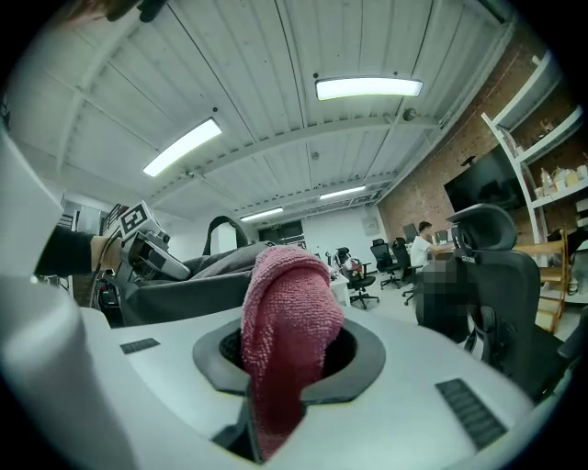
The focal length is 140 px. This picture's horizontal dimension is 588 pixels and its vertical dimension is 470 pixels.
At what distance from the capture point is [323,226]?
15.852ft

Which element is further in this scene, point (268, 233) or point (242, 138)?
point (268, 233)

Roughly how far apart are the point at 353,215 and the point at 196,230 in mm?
5029

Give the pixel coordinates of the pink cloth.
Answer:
[289,318]

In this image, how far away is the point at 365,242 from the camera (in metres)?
4.493

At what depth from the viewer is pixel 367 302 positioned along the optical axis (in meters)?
2.380

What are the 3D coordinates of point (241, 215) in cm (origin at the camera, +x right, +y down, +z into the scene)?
(-154.7, -55.9, 411.4)

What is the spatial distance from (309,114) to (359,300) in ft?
11.156

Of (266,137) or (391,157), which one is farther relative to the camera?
(391,157)

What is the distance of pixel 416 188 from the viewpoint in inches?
101.96

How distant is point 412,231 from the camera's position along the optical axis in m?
2.566

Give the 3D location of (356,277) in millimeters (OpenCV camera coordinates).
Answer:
(1260, 868, 2516)

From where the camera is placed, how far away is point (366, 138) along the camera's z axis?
2068 millimetres

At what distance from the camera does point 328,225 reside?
4808 mm

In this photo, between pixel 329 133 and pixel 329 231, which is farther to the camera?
pixel 329 231

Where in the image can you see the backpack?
(198,271)

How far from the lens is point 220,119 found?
134.6cm

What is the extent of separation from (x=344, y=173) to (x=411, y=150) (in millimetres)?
1755

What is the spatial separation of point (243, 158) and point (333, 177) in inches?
91.70
